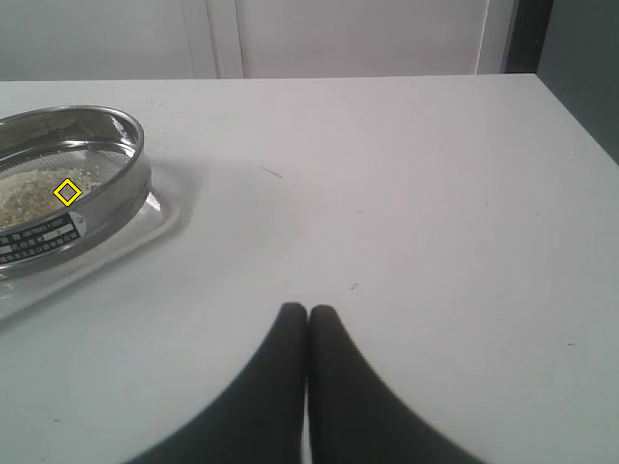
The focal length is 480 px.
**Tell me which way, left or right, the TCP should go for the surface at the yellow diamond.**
left

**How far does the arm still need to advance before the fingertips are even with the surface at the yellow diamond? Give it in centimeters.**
34.2

